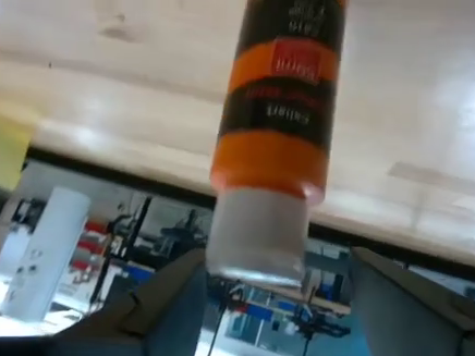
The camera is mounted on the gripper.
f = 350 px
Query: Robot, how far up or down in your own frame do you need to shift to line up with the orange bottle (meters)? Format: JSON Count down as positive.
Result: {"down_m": -0.040}
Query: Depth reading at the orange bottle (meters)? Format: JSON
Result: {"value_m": 0.091}
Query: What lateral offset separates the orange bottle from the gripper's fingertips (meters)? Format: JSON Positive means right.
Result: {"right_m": -0.003}
